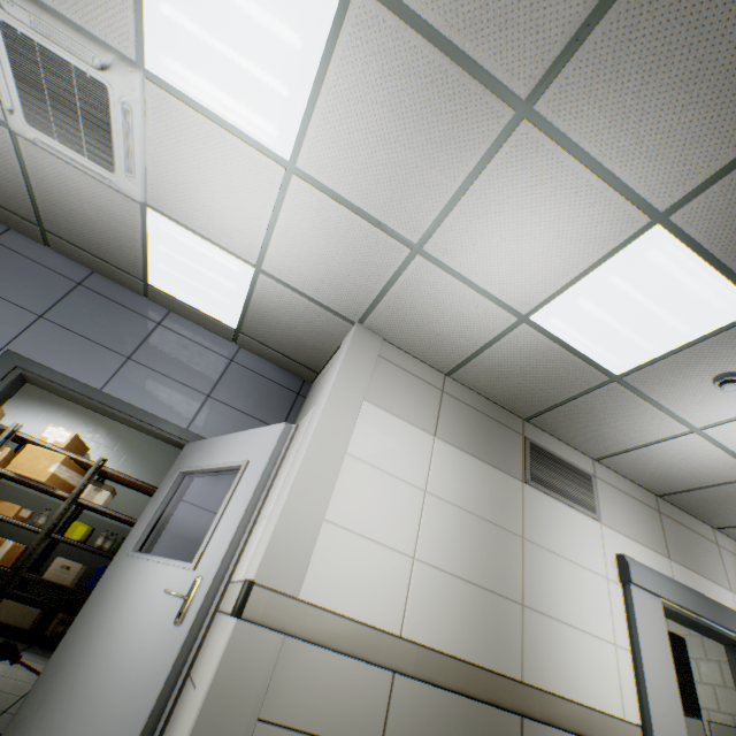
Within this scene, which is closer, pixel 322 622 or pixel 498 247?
pixel 322 622

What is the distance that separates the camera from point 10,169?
3.06 metres

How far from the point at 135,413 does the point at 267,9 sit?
312cm

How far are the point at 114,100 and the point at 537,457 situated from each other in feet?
14.4

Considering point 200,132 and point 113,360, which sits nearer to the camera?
point 200,132

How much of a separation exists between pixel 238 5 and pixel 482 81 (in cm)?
129

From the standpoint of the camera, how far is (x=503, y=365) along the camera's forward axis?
3295 mm

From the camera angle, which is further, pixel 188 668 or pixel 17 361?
pixel 17 361

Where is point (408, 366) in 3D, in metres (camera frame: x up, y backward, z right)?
(0.02, -3.46, 0.38)

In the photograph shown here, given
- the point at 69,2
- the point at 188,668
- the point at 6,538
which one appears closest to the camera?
the point at 188,668

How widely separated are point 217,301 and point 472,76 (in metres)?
2.84

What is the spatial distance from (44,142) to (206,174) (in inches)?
49.8

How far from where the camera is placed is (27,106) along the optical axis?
2.52 m

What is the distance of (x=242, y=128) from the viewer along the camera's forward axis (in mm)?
2312

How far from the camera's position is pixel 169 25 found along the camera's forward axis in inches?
78.7

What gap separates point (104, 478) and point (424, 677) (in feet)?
19.9

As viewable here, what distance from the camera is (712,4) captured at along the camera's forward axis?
1.46 m

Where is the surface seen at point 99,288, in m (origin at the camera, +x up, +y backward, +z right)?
(0.82, -3.76, -2.75)

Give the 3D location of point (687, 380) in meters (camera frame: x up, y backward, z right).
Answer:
(-0.09, -2.89, 2.51)

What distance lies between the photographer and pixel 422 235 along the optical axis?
2.56m

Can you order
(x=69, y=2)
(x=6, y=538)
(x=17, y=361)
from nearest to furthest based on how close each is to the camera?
1. (x=69, y=2)
2. (x=17, y=361)
3. (x=6, y=538)

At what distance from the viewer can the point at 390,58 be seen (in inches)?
73.0

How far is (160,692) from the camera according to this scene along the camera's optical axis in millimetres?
1629
